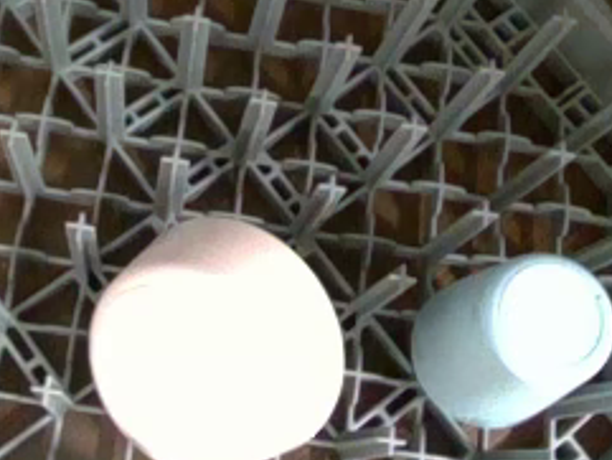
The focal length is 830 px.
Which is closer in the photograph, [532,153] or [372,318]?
[372,318]

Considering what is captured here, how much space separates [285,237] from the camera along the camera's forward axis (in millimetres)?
471

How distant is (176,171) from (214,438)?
139 mm

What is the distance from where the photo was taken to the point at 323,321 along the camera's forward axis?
1.207 ft

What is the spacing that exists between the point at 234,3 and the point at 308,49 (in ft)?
0.182

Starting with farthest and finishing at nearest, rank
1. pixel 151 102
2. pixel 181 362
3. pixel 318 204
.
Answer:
pixel 151 102
pixel 318 204
pixel 181 362

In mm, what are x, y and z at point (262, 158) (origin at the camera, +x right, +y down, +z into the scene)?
(-26, -41, 478)

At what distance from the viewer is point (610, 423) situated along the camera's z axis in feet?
1.592

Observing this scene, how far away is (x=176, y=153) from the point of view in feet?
1.408

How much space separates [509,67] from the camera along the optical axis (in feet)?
1.644

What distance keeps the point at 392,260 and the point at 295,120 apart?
0.325 feet

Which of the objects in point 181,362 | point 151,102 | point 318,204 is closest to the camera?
point 181,362

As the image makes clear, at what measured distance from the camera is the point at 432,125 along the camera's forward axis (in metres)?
0.496

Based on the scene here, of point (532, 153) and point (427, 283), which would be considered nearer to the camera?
point (427, 283)

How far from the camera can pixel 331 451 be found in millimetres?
446

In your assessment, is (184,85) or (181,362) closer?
(181,362)

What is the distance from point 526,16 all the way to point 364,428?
0.281 m

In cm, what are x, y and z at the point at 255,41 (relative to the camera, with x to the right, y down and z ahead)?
(-3.1, -11.2, 49.2)

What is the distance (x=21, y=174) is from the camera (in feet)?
1.385

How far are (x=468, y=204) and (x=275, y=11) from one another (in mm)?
161

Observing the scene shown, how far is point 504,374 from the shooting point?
366 mm

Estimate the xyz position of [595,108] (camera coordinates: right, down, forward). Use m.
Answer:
(0.179, -0.076, 0.533)

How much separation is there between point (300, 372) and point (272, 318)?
2.7 cm
